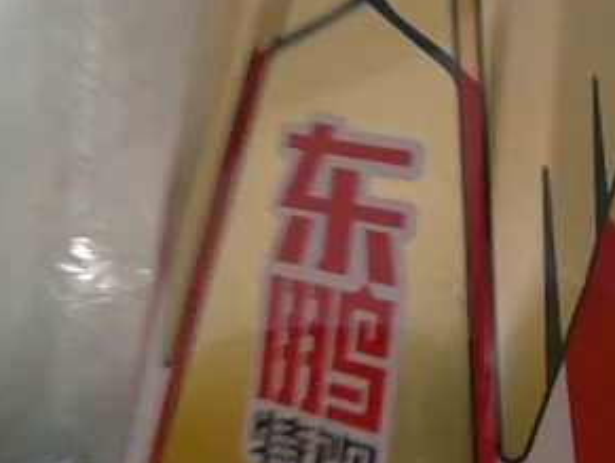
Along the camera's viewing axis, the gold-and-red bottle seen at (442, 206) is 7.5 cm out.
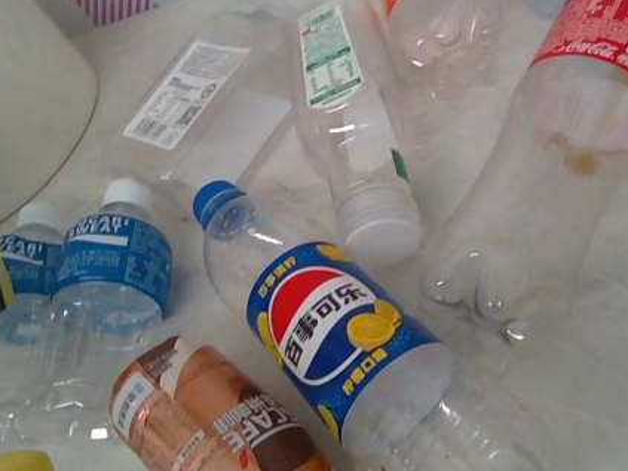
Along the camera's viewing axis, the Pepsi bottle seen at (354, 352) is 21.6 cm out.
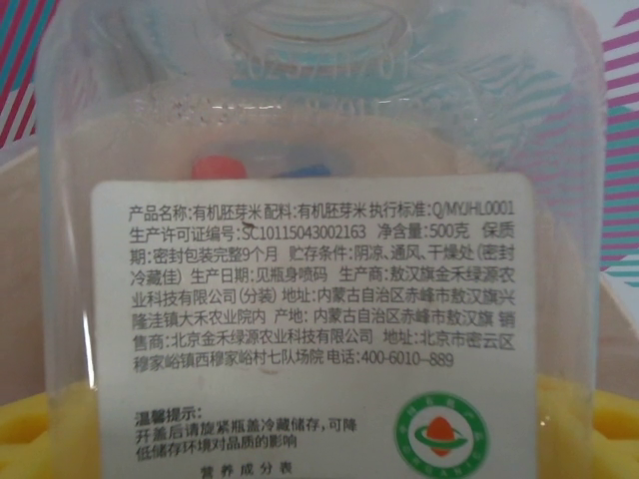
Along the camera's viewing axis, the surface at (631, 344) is 15.5 cm out.
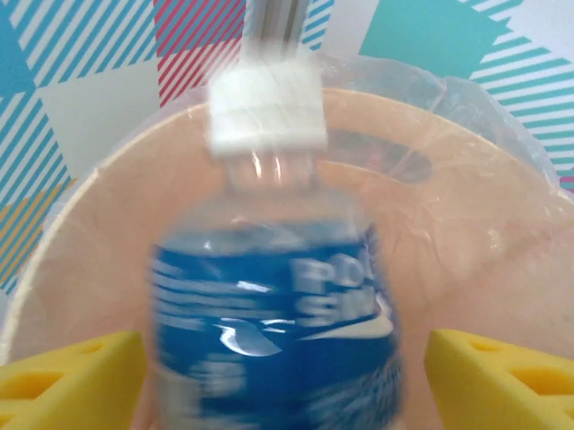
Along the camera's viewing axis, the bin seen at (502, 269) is 22.7 cm out.
